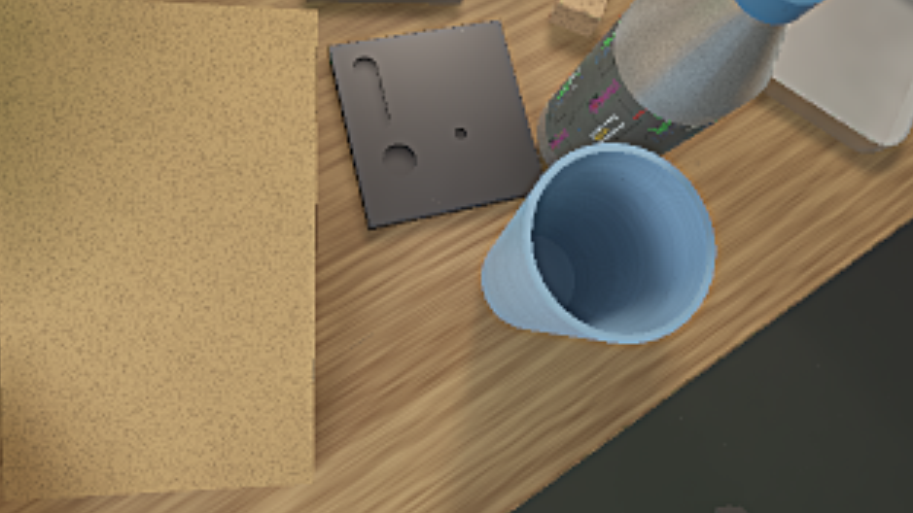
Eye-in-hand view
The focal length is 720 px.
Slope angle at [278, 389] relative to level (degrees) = 18
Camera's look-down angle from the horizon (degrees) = 76
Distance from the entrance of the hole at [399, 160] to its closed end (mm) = 5
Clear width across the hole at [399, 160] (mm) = 17
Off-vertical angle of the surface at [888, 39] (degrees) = 90
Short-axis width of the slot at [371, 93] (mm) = 12
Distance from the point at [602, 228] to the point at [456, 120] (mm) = 94
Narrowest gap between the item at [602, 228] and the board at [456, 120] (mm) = 15
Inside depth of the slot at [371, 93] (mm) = 3
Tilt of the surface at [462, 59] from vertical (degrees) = 90
